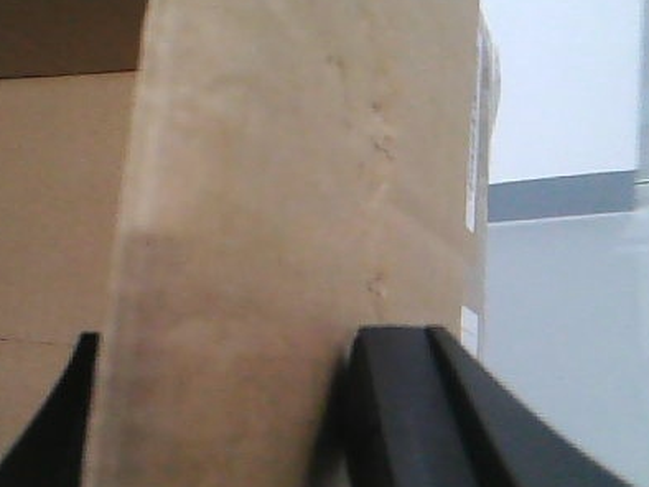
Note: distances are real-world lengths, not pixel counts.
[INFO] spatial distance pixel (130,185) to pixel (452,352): 5 cm
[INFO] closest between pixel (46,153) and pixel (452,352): pixel (452,352)
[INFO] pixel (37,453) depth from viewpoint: 9 cm
